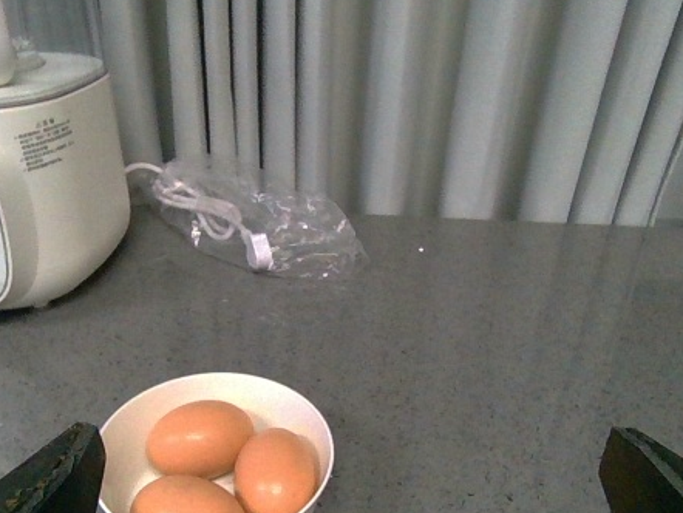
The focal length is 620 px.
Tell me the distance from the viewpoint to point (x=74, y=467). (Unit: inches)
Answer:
The depth is 3.4 inches.
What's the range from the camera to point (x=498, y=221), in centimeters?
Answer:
70.0 centimeters, roughly.
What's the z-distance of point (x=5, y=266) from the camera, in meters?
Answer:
Somewhere near 0.415 meters.
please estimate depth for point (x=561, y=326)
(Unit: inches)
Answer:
The camera is 20.0 inches from point (x=561, y=326).
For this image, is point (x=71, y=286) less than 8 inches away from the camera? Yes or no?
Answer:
no
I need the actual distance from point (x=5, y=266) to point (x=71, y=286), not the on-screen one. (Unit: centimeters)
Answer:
I get 7.1 centimeters.
